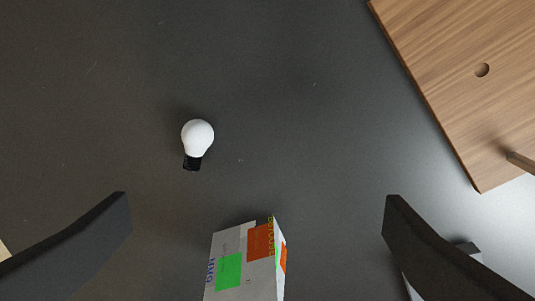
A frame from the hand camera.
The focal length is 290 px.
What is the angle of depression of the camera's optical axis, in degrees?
69
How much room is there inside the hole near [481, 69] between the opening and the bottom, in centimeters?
0.3
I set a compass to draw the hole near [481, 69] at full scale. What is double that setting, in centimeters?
0.9
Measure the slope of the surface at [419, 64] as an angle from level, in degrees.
0
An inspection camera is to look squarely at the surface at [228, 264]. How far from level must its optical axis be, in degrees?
19
